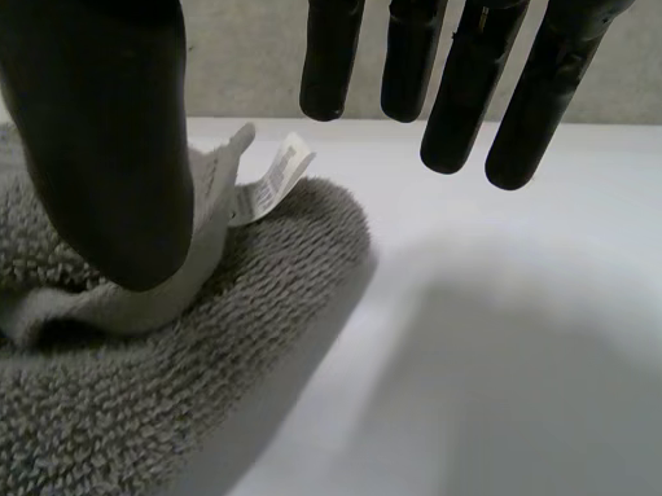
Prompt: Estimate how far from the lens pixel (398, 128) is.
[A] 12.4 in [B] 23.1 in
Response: B

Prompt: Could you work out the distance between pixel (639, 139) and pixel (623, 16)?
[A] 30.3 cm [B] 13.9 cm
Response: B

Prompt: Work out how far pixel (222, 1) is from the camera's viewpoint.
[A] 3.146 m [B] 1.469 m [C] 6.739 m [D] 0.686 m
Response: D

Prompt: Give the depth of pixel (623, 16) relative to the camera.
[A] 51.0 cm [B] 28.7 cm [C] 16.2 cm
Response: A

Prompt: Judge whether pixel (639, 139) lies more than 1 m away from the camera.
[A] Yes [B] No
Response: B

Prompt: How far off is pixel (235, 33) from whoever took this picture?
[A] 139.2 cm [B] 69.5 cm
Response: B

